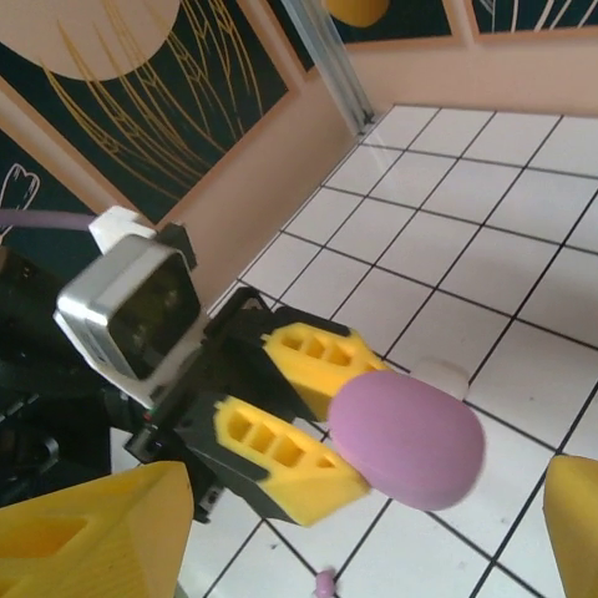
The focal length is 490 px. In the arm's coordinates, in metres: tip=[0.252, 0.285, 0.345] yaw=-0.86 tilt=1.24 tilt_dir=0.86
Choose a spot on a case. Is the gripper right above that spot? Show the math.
Case: at (406, 439)
Spot straight below the gripper: below the image
Error right in the image ≈ -0.013 m
Error up in the image ≈ 0.042 m
Image right, in the arm's axes = (cos(yaw), sin(yaw)) = (cos(-0.86), sin(-0.86)) = (0.652, -0.758)
Image up, in the arm's axes = (-sin(yaw), cos(yaw)) = (0.758, 0.652)
Move = error right × image right + error up × image up = -0.013 × (0.652, -0.758) + 0.042 × (0.758, 0.652) = (0.023, 0.037) m
New position = tip + move = (0.252, 0.285) + (0.023, 0.037) = (0.275, 0.322) m
Distance to move = √(0.023² + 0.037²) = 0.044 m
Lined up (within 0.02 m)? 0.044 ≥ 0.02, so no
